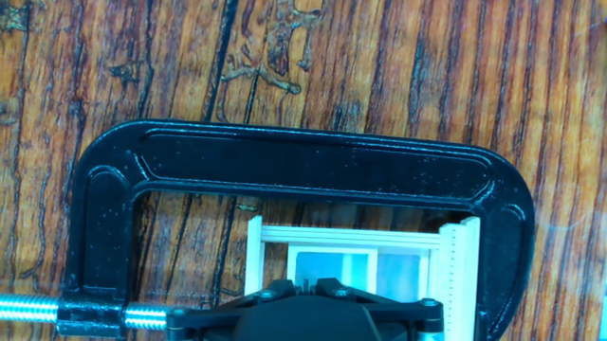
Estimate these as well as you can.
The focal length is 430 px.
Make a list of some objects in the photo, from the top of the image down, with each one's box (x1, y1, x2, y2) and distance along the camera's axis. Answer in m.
1. black metal C-clamp: [56, 120, 535, 340]; 0.265 m
2. white plastic frame: [245, 216, 480, 340]; 0.281 m

